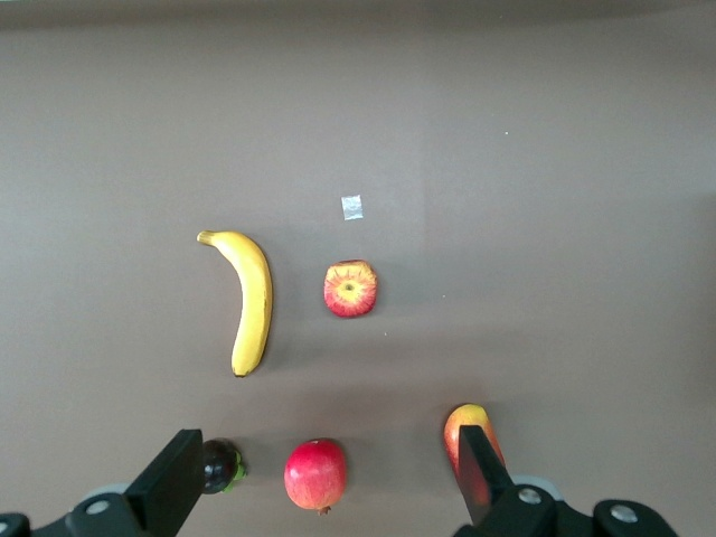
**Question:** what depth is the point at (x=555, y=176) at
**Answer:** 54.5 cm

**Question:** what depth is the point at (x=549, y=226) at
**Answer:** 54.7 cm

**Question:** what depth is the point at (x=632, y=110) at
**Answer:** 53.8 cm

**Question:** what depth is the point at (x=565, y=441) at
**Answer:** 55.9 cm

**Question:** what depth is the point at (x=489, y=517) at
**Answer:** 9.7 cm

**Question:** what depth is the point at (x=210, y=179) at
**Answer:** 56.1 cm

